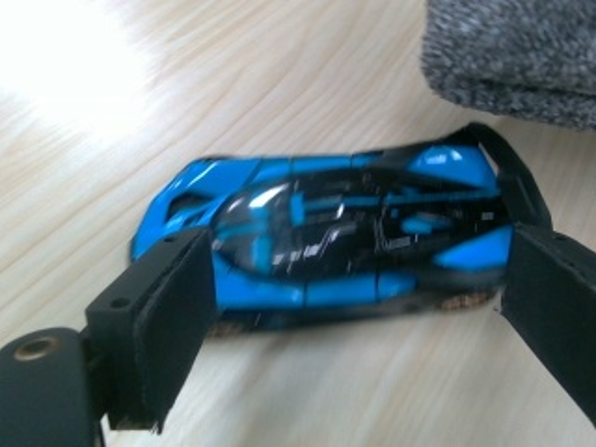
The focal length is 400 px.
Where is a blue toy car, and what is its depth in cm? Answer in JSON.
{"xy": [360, 235], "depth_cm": 13.5}
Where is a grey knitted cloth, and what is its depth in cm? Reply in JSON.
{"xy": [529, 60], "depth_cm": 12.0}
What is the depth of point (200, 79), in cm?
21.1
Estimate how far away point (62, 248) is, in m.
0.161
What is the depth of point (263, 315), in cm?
13.4
